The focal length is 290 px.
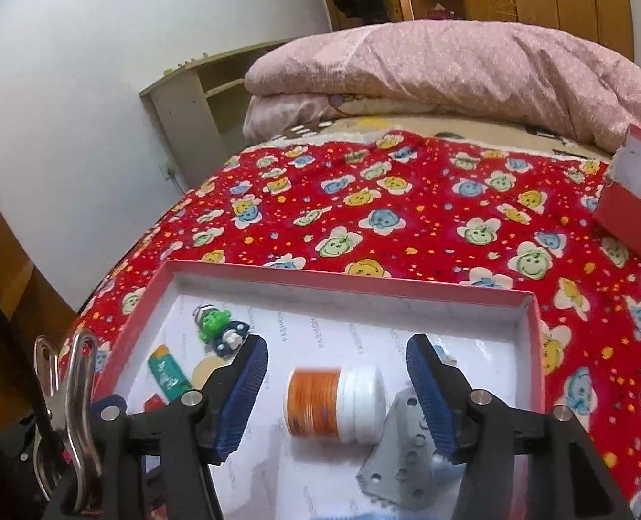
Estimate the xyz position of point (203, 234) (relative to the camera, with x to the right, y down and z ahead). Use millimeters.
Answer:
(-135, -29, 320)

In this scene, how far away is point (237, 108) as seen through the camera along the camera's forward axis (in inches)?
55.79

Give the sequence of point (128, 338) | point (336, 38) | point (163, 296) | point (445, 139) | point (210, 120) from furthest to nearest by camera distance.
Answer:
point (210, 120), point (336, 38), point (445, 139), point (163, 296), point (128, 338)

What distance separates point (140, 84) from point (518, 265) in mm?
1605

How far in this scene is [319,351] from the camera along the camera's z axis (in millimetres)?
179

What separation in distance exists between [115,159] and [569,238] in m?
1.53

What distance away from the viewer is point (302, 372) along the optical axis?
13.3 centimetres

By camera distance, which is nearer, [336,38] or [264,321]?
[264,321]

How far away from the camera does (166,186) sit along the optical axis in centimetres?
135.4

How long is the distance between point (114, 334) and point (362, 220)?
0.28 metres

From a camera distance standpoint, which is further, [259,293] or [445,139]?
[445,139]

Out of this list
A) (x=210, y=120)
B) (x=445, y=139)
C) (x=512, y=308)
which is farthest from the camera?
(x=210, y=120)

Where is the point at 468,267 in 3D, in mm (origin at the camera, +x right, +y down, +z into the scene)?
(109, 6, 197)

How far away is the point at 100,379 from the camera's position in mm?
169

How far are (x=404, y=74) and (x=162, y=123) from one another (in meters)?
1.26

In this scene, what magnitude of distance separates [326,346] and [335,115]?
56.1 centimetres

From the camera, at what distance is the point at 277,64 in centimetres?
59.8

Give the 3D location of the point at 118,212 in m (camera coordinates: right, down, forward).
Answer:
(-0.951, -0.225, 1.132)

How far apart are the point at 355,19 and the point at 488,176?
3.19 meters

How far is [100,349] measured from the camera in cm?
23.3

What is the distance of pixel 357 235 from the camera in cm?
24.9

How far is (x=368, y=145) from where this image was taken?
398mm
